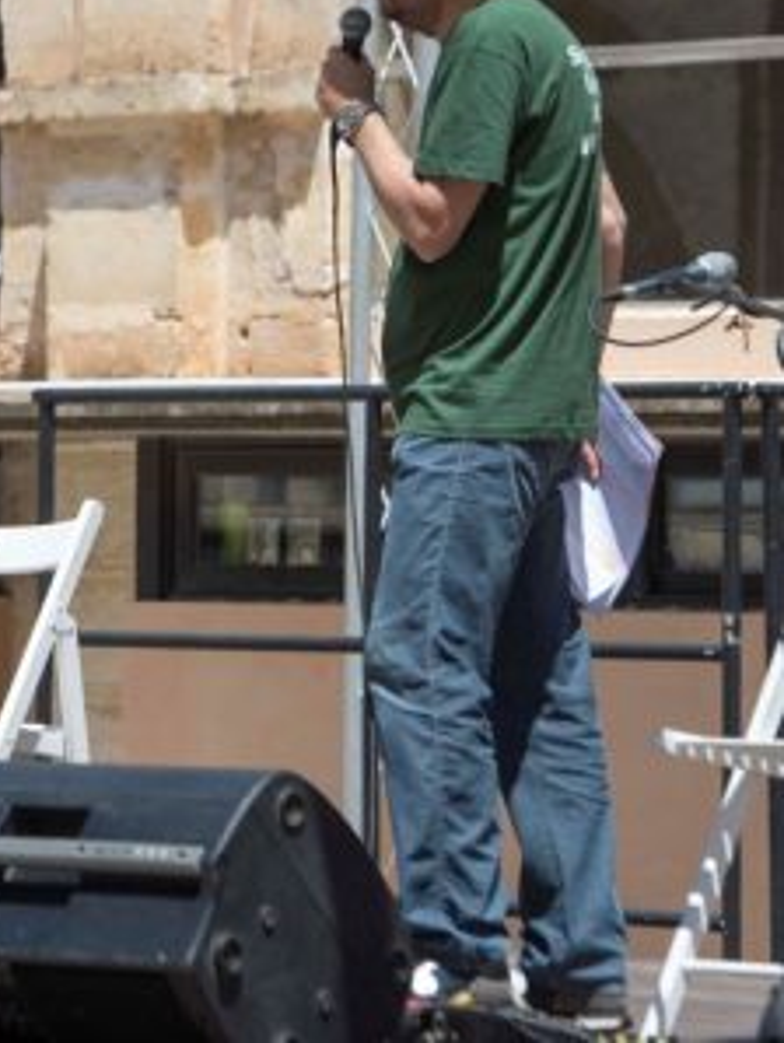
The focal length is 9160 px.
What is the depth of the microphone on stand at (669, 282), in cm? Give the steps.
Edges: (612, 294), (739, 270)
Real size ≈ 20.2 cm
Size in the image = sqrt((739 - 612)^2 + (294 - 270)^2) = 129 px
Distance from the camera = focal length * real size / size in the image = 9160 * 20.2 / 129 = 1434.4 cm
